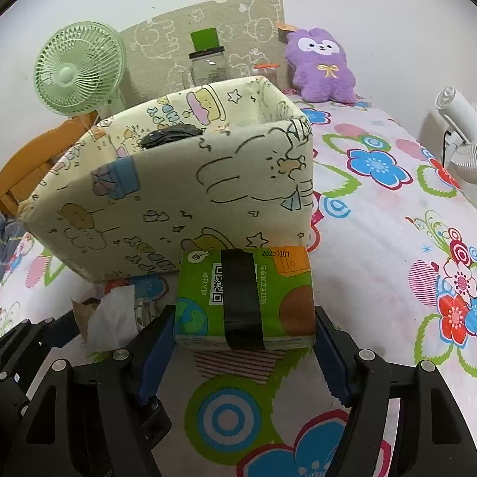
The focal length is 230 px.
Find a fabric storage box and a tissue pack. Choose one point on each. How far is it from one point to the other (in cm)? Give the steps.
Fabric storage box: pixel (116, 209), depth ≈ 10.7 cm
Tissue pack: pixel (238, 298), depth ≈ 10.8 cm
Offset in the image plane ≈ 8.1 cm
Depth offset = 10.8 − 10.7 = 0.1 cm
Straight-line distance = √(offset in the image plane² + depth offset²) = √(8.1² + 0.1²) = 8.1 cm
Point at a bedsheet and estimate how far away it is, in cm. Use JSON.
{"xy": [411, 272], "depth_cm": 13.2}
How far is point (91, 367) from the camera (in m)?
0.065
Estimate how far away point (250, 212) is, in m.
0.120
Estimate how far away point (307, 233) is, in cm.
13.7
